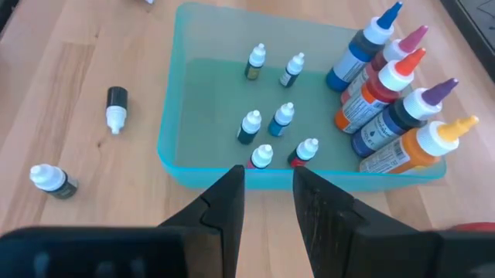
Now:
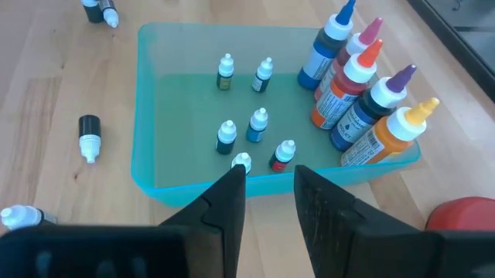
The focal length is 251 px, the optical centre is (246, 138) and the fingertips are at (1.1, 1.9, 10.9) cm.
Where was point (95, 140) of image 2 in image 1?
[121, 112]
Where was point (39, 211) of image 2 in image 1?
[64, 174]
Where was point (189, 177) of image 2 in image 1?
[208, 162]
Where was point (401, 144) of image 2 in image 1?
[428, 158]
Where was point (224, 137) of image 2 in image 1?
[248, 127]
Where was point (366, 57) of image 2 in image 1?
[405, 65]
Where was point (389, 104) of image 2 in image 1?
[421, 116]
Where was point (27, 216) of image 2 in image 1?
[54, 176]
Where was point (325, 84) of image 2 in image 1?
[354, 87]
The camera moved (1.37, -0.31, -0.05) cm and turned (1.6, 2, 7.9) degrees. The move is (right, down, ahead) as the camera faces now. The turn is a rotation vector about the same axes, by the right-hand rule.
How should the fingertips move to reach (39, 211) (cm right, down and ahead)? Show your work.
Same point in image 1: (64, 174)
Lens distortion: small
Without the rotation = (64, 174) rotated by (-1.6, -2, -7.9) degrees = (57, 208)
Parallax in x = 57 - 39 = 18 px
Pixels from centre = 57 - 246 = -189 px
Depth = (focal length × move right - pixels from centre × move ahead) / parallax = (251 × 1.37 - (-189) × (-0.05)) / 18 = (343.87 - 9.45) / 18 = 334.42 / 18 = 18.6 cm
Right of the camera ≈ -15.5 cm
Down from the camera ≈ 5.5 cm
From the fingertips = (right, down, depth) - fingertips = (-15.5, 5.5, 18.6) - (1.1, 1.9, 10.9) = (-16.6, 3.6, 7.7) cm
Between the fingers? no
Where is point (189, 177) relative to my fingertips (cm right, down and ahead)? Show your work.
Same point in image 1: (208, 162)
Lens distortion: small
Without the rotation = (208, 162) rotated by (-1.6, -2, -7.9) degrees = (203, 175)
Parallax in x = 203 - 189 = 14 px
Pixels from centre = 203 - 246 = -43 px
Depth = (focal length × move right - pixels from centre × move ahead) / parallax = (251 × 1.37 - (-43) × (-0.05)) / 14 = (343.87 - 2.15) / 14 = 341.72 / 14 = 24.4 cm
Right of the camera = (x - centre x) × depth / focal length = (189 - 246) × 24.4 / 251 = -5.5 cm
Down from the camera = (y - centre y) × depth / focal length = (177 - 138) × 24.4 / 251 = 3.8 cm
From the fingertips = (right, down, depth) - fingertips = (-5.5, 3.8, 24.4) - (1.1, 1.9, 10.9) = (-6.6, 1.9, 13.5) cm
Between the fingers? no
